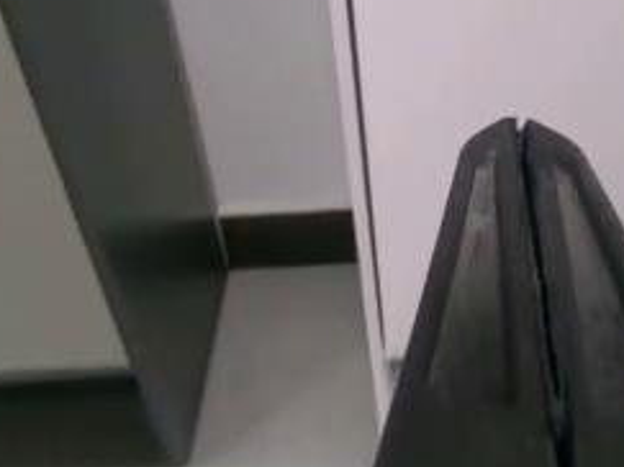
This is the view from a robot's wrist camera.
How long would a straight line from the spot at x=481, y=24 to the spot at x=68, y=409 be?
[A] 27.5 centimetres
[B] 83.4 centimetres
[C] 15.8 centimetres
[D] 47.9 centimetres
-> D
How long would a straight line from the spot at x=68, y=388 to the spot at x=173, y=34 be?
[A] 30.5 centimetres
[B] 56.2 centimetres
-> A
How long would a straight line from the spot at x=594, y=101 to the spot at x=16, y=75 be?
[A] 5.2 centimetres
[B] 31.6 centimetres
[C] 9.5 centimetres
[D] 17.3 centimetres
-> B
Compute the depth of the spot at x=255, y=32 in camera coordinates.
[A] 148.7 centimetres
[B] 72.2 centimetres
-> B
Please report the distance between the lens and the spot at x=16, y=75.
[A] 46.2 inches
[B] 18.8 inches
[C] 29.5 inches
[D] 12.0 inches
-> B
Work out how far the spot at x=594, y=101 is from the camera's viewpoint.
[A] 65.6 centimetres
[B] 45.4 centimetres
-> B
